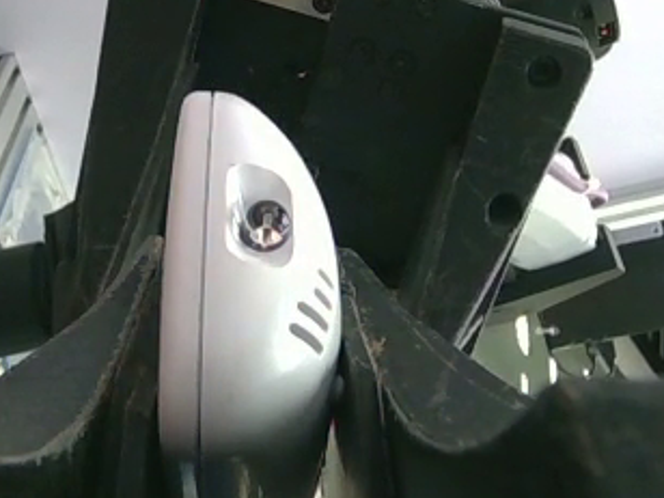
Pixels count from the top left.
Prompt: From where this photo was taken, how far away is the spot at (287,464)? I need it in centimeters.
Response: 9.1 cm

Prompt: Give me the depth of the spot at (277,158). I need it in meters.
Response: 0.096 m

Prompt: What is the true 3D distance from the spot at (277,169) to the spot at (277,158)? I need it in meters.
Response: 0.002 m

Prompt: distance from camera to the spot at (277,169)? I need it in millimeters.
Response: 94 mm

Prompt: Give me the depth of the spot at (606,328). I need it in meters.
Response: 1.036 m

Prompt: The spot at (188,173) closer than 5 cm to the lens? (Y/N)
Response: N

